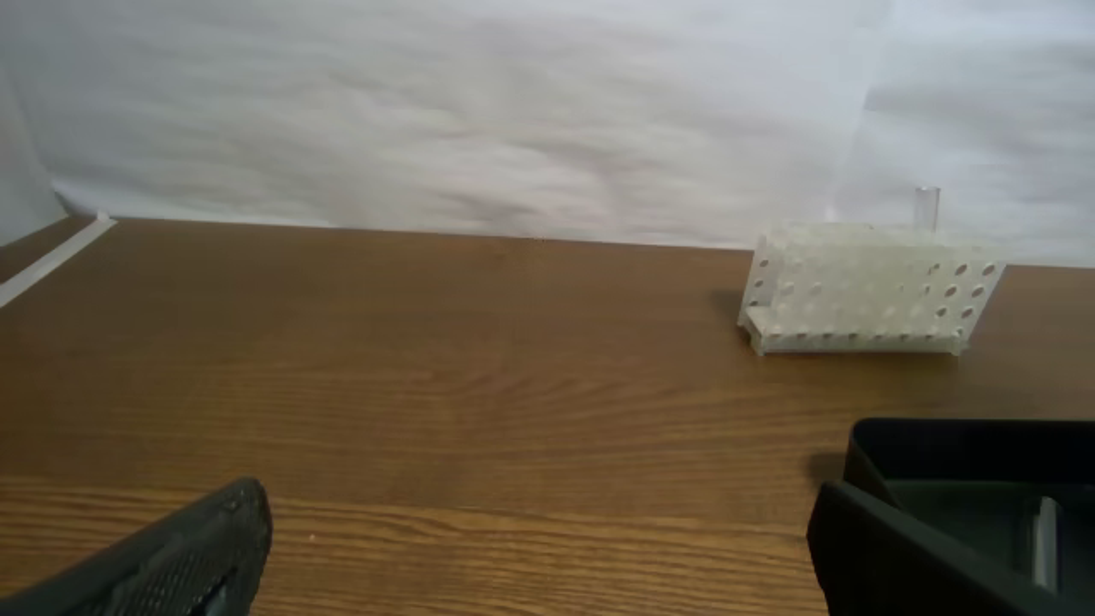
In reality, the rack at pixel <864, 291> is 10.5cm wide.
